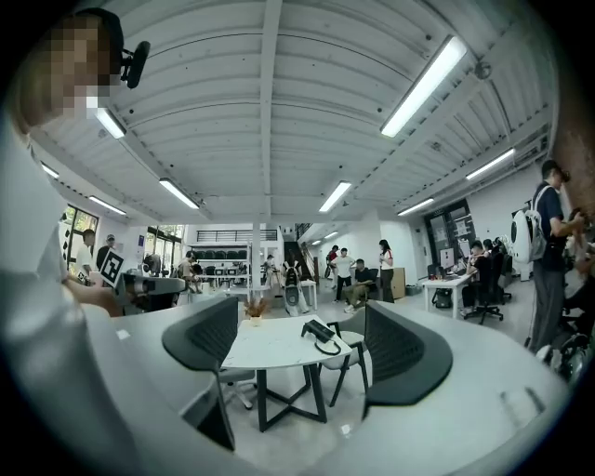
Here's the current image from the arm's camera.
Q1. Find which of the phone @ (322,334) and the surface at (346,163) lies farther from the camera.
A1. the surface at (346,163)

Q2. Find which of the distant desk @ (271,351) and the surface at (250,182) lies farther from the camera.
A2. the surface at (250,182)

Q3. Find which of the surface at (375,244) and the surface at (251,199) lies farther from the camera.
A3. the surface at (375,244)

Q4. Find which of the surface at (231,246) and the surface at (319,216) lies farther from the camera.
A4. the surface at (319,216)

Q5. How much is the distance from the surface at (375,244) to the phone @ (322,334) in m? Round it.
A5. approximately 4.2 meters

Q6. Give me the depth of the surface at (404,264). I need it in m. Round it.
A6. approximately 3.8 meters

